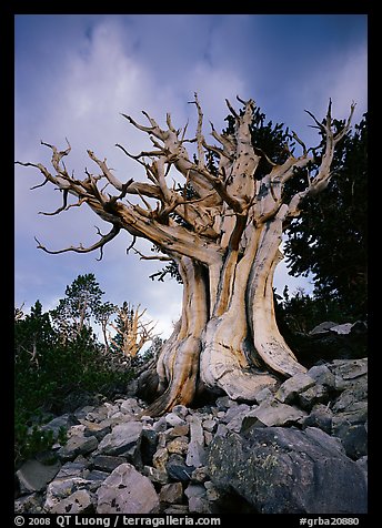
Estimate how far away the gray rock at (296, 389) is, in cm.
343.3
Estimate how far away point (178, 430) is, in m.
3.373
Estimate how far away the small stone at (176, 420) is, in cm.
379.1
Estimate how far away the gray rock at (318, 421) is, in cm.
287.1
